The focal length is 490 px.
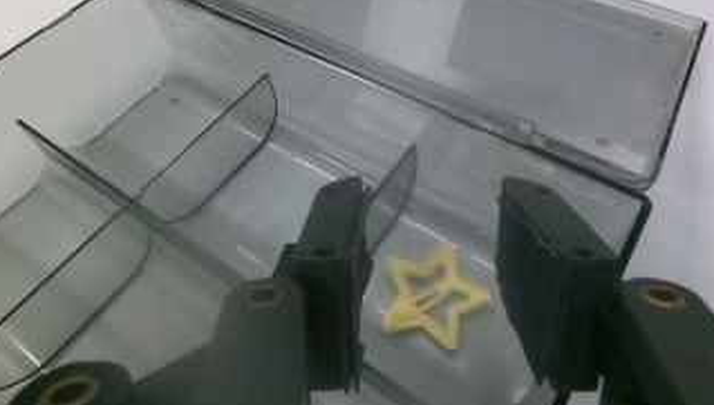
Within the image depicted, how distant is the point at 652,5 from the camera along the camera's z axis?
0.641ft

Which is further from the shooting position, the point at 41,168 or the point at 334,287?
the point at 41,168

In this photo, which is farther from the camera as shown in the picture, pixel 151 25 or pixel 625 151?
pixel 151 25

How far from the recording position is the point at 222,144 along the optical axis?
0.16 metres

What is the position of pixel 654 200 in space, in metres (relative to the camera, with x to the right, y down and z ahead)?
(0.098, -0.001, 0.153)

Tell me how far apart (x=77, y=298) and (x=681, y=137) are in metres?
0.20

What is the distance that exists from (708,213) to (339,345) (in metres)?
0.14

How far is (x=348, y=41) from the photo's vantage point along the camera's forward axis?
0.20 meters

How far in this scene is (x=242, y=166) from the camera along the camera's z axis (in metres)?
0.17

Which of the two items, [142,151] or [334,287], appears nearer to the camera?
[334,287]

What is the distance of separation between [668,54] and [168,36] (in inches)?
7.68

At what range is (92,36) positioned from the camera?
17.3 cm

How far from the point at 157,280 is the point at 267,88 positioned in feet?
0.23

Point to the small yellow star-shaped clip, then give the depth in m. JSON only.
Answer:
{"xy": [435, 300], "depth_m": 0.139}

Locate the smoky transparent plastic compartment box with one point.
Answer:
[83,121]

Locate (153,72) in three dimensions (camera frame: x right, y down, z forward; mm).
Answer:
(-82, -52, 199)

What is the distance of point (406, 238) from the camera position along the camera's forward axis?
151 mm

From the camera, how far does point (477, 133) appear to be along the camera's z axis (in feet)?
0.42

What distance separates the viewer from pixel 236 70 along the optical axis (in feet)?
0.60
